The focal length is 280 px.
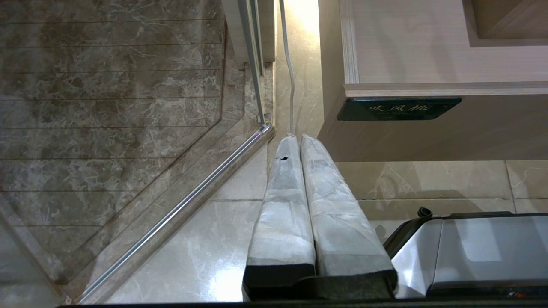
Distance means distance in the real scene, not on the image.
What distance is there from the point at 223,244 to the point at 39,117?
1.884 feet

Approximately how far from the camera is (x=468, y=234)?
40.5 cm

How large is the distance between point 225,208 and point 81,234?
0.33m

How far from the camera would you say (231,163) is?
65.1 cm

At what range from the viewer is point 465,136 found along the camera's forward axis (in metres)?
0.32

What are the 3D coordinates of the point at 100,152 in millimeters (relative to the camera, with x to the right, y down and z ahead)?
(-418, -19, 677)

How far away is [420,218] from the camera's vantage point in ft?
1.39

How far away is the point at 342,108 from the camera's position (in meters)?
0.23

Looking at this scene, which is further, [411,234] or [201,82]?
[201,82]

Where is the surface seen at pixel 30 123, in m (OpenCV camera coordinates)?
(-0.614, -0.093, 0.705)

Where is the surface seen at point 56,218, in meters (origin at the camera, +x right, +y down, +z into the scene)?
(-0.500, 0.135, 0.645)

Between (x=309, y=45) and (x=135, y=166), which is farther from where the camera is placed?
(x=309, y=45)

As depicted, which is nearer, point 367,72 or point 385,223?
point 367,72

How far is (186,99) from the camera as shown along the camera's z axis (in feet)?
2.36

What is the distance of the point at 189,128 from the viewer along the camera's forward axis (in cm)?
69.7

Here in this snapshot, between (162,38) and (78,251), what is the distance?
579 mm

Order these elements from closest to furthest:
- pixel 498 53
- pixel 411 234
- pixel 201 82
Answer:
pixel 411 234
pixel 498 53
pixel 201 82

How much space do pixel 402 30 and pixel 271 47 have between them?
0.962 ft

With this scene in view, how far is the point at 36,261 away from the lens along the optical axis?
605mm

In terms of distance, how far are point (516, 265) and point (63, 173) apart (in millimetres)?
904

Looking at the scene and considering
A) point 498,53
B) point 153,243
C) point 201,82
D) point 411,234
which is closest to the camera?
point 411,234

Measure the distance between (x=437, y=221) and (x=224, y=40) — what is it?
646mm

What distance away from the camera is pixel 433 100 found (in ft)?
0.74
